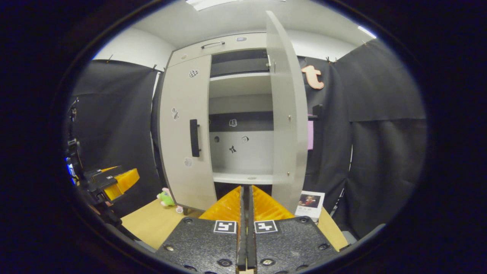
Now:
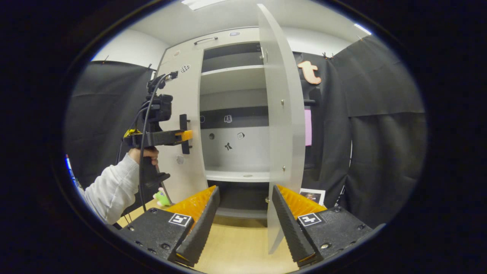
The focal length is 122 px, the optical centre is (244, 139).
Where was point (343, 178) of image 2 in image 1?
[343, 181]
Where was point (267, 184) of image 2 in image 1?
[270, 186]
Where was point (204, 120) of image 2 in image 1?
[210, 124]
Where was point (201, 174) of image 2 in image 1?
[209, 176]
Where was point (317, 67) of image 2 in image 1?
[320, 72]
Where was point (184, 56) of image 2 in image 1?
[192, 60]
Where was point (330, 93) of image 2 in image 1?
[332, 97]
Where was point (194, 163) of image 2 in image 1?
[203, 165]
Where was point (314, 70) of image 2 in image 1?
[317, 75]
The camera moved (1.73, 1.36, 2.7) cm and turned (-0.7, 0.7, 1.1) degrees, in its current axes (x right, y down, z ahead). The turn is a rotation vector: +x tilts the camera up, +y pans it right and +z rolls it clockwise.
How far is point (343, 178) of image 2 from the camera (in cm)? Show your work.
Match in image 1: (343, 181)
Lens distortion: too large to triangulate
Depth ~ 82.8 cm
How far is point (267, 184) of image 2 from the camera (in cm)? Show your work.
Match in image 1: (270, 186)
Lens distortion: too large to triangulate
Depth ~ 66.0 cm
